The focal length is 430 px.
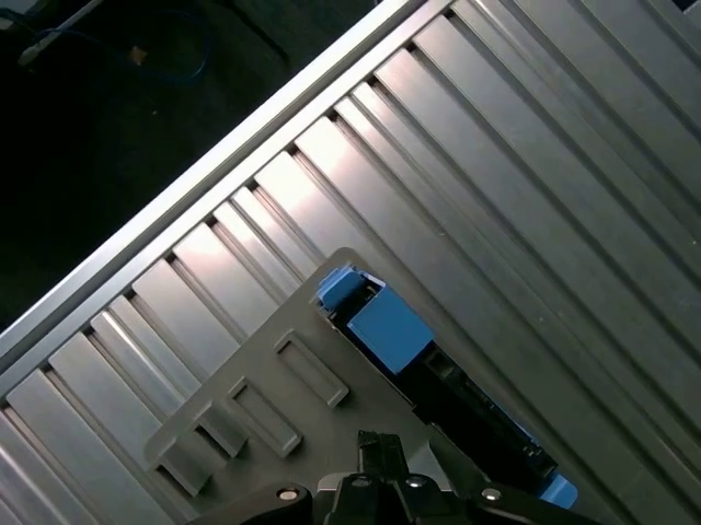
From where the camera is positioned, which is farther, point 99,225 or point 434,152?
point 99,225

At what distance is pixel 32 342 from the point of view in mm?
312

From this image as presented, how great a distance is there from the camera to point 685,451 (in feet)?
1.038

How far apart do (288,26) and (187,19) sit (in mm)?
275

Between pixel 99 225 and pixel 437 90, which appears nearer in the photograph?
pixel 437 90

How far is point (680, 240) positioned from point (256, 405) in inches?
13.17

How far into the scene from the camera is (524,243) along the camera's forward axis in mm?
321

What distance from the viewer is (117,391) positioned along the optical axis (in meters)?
0.310

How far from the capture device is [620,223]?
1.058ft

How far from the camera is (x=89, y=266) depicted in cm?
31.2

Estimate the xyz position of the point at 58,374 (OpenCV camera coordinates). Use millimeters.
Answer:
(-212, 77, 311)

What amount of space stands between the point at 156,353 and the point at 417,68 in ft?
0.939

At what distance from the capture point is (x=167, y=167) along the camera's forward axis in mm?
1157

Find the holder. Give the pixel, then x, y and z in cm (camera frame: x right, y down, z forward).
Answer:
[251, 426], at (-6.7, 10.7, 29.2)

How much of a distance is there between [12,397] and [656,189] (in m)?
0.498

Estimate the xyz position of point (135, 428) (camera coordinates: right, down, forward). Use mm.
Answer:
(-155, 115, 309)

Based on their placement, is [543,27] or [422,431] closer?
[422,431]

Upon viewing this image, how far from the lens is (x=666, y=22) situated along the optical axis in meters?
0.327
